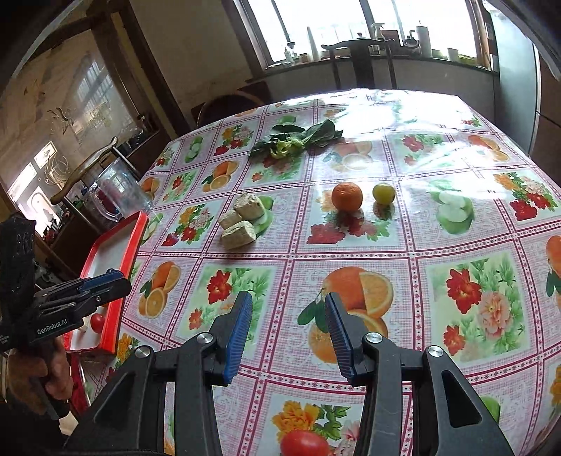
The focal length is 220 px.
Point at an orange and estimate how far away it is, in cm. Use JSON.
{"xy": [345, 195], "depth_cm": 22.2}
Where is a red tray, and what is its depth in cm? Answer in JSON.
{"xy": [115, 247], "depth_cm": 37.6}
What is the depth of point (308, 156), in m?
0.337
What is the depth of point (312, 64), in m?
1.100
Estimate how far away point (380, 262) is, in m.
0.189
